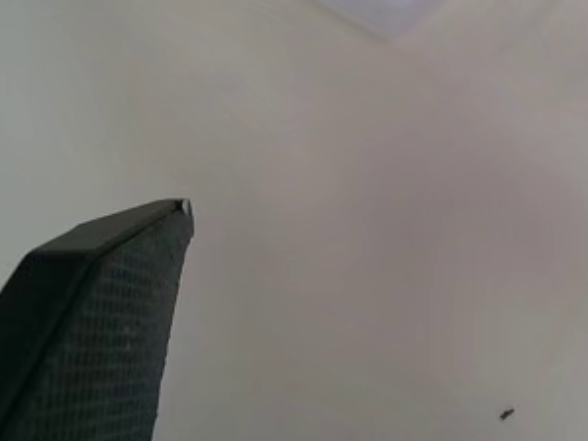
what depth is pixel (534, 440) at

I'd estimate 6.4 in.

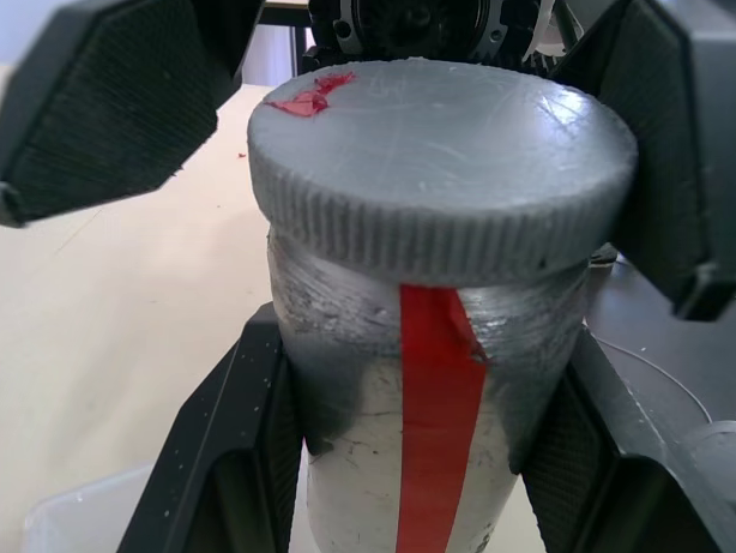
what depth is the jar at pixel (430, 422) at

I'd estimate 2.4 in.

